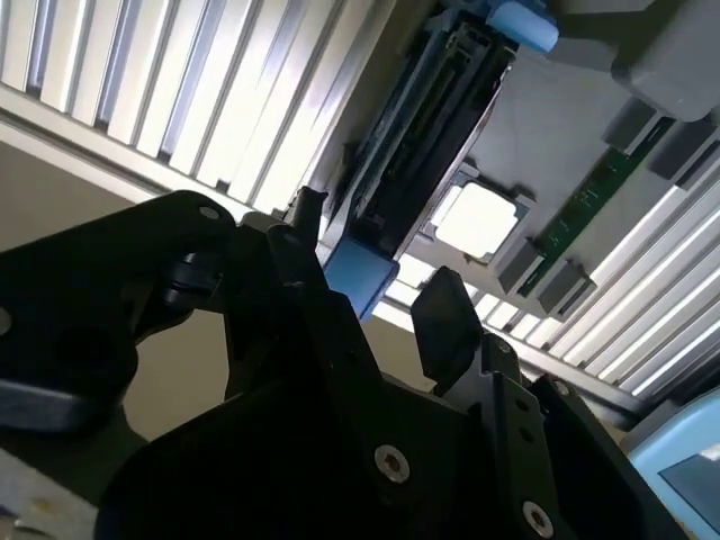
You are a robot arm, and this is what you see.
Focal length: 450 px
### Find the depth of pixel (x=641, y=498). A rough figure will do. Reply in plain English.
Pixel (x=641, y=498) sits about 85 mm away.

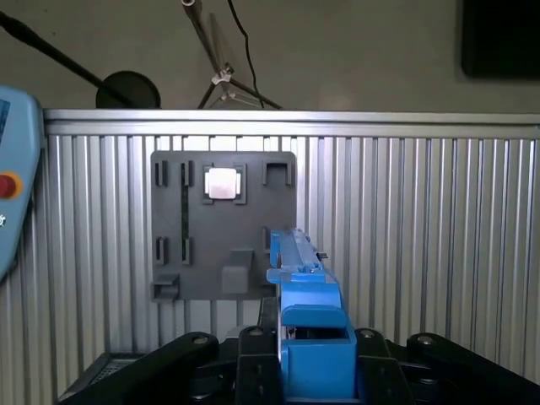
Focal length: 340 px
### Find the depth of pixel (x=226, y=200). A rough figure will do. Reply in plain English.
Pixel (x=226, y=200) sits about 477 mm away.

